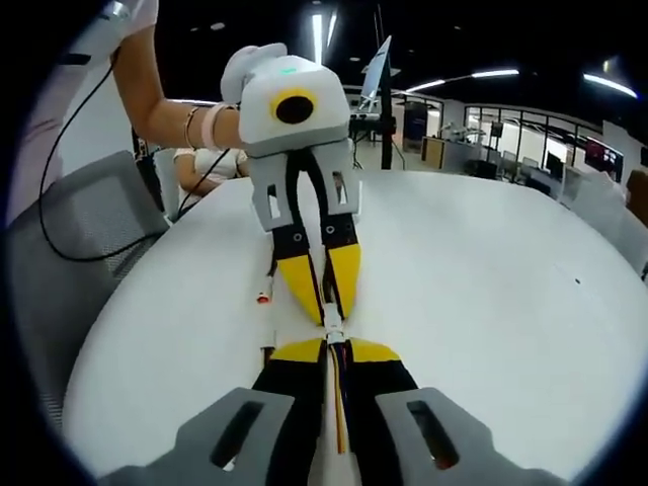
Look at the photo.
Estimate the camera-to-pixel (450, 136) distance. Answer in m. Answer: roughly 4.00 metres
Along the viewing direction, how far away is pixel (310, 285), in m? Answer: roughly 0.13 metres
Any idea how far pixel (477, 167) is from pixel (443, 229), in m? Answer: roughly 4.68 metres
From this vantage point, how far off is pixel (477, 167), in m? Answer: roughly 3.49 metres
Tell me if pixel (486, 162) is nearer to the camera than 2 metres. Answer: no
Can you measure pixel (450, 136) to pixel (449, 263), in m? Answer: roughly 5.36 metres
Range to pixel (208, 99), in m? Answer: roughly 3.91 metres
